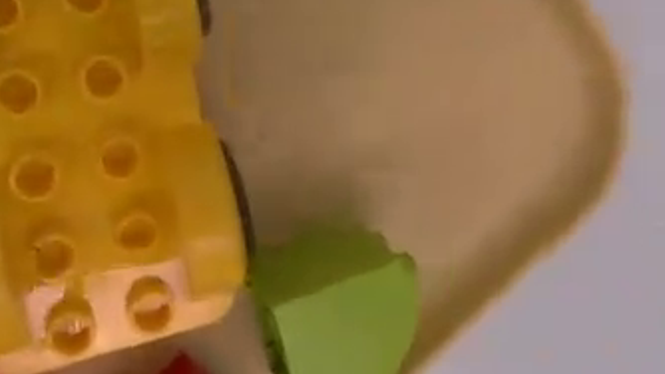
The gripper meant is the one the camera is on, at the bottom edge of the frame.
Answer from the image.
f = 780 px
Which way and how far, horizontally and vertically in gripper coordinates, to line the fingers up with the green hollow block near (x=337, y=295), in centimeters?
0.6 cm right and 3.8 cm down

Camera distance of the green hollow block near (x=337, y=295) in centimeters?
16.2 cm

